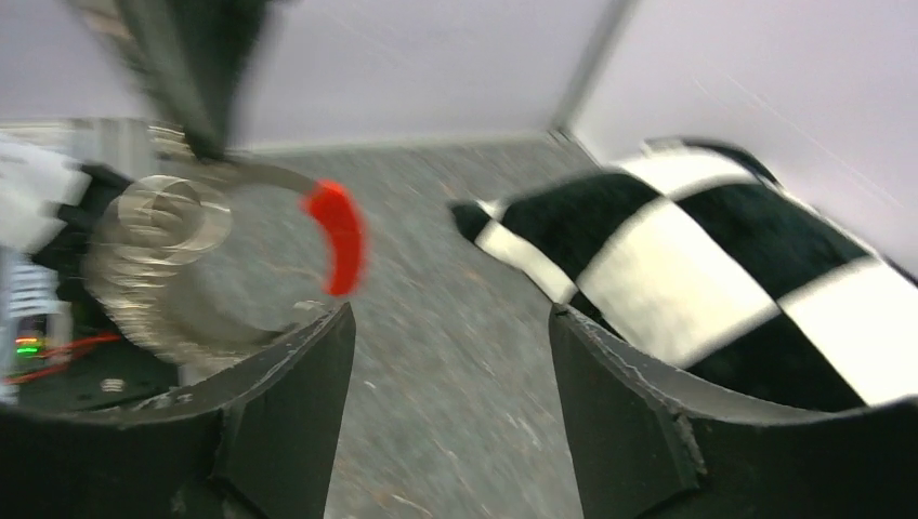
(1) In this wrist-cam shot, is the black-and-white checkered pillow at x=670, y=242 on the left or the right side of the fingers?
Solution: right
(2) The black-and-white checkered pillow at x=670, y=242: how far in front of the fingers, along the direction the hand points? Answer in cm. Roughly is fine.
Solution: 24 cm
